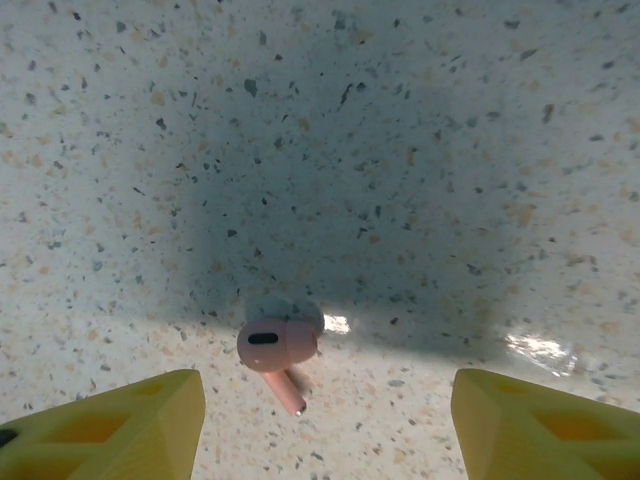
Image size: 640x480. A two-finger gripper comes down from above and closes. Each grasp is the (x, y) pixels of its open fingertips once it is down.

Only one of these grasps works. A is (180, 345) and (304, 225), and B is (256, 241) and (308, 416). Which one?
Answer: B

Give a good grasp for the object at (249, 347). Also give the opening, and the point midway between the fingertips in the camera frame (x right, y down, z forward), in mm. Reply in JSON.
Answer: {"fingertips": [[215, 353], [361, 316]], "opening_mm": 47, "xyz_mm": [-11, 26, 113]}

